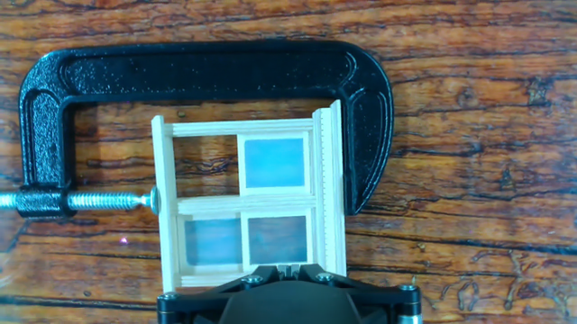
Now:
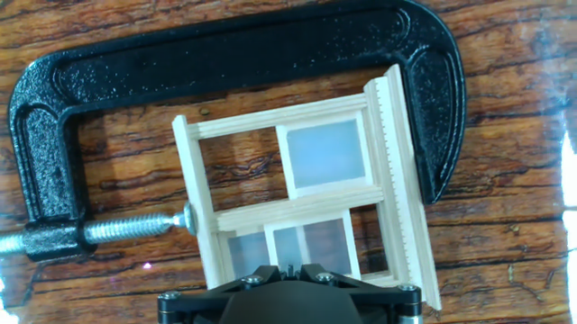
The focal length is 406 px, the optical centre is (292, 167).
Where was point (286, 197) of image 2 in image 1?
[237, 194]
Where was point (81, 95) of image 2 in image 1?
[81, 88]
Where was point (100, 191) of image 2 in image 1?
[86, 167]
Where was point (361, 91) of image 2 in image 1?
[310, 116]
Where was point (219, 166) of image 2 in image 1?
[187, 161]
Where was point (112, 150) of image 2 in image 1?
[100, 135]
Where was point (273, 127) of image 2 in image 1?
[235, 135]
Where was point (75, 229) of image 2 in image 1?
[60, 195]
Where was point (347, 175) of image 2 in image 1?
[289, 182]
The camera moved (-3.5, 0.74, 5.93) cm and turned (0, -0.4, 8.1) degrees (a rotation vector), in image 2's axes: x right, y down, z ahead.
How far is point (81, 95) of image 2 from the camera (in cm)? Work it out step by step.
Match in image 1: (81, 88)
Lens distortion: small
With the camera's turn undone = (81, 88) rotated by (0, 0.4, -8.1) degrees = (76, 118)
Parallax in y = 118 − 95 = 23 px
Pixels from centre = 118 − 167 = -49 px
Depth = (focal length × move down − pixels from centre × move ahead) ÷ parallax = (406 × 0.74 − (-49) × 5.93) ÷ 23 = (300.44 − (-290.57)) ÷ 23 = 591.01 ÷ 23 = 25.7 cm
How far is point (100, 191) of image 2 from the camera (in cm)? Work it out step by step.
Match in image 1: (86, 167)
Lens distortion: small
With the camera's turn undone = (86, 167) rotated by (0, 0.4, -8.1) degrees = (92, 196)
Parallax in x = 92 − 100 = -8 px, too small to triangulate
Depth by eye ≈ 28.4 cm
